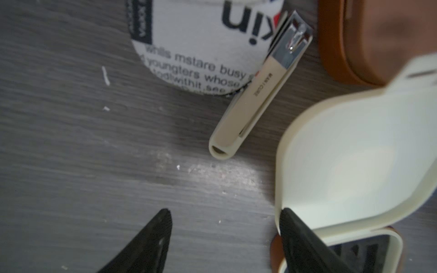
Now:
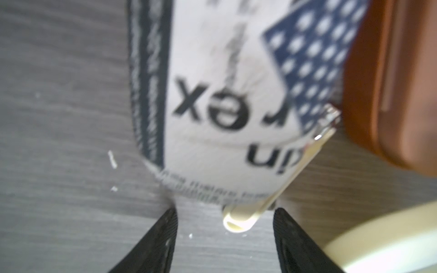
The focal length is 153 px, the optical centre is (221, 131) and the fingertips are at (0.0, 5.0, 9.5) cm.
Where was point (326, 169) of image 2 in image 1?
[303, 102]
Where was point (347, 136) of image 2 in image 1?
[324, 68]
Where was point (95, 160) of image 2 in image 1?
[88, 75]
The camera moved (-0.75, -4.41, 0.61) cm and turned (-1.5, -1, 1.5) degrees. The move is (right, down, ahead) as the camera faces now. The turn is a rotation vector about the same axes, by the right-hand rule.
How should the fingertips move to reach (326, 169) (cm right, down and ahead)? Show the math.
In image 1: (303, 102)
Lens distortion: small
With the camera's turn undone = (303, 102) rotated by (1.5, 1, -1.5) degrees = (306, 95)
Disparity in y = 95 - 169 = -74 px
Pixels from centre = 95 - 131 = -36 px
Depth = (focal length × move down - pixels from centre × move ahead) / disparity = (153 × (-4.41) - (-36) × 0.61) / (-74) = (-674.73 - (-21.96)) / (-74) = -652.77 / (-74) = 8.8 cm
Right of the camera = (x - centre x) × depth / focal length = (326 - 221) × 8.8 / 153 = 6.0 cm
Down from the camera = (y - centre y) × depth / focal length = (169 - 131) × 8.8 / 153 = 2.2 cm
From the fingertips = (right, down, depth) - fingertips = (6.0, 2.2, 8.8) - (0.0, 5.0, 9.5) = (6.0, -2.8, -0.7) cm
Would closing now pinch that exact spot? no
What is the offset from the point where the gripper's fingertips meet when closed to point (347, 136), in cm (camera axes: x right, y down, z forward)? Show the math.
In image 1: (324, 68)
Lens distortion: small
With the camera's turn undone = (324, 68) rotated by (1.5, 1, -1.5) degrees = (327, 60)
Disparity in y = 60 - 136 = -76 px
Pixels from centre = 60 - 131 = -71 px
Depth = (focal length × move down - pixels from centre × move ahead) / disparity = (153 × (-4.41) - (-71) × 0.61) / (-76) = (-674.73 - (-43.31)) / (-76) = -631.42 / (-76) = 8.3 cm
Right of the camera = (x - centre x) × depth / focal length = (347 - 221) × 8.3 / 153 = 6.8 cm
Down from the camera = (y - centre y) × depth / focal length = (136 - 131) × 8.3 / 153 = 0.3 cm
From the fingertips = (right, down, depth) - fingertips = (6.8, 0.3, 8.3) - (0.0, 5.0, 9.5) = (6.8, -4.7, -1.2) cm
Would closing now pinch that exact spot? no
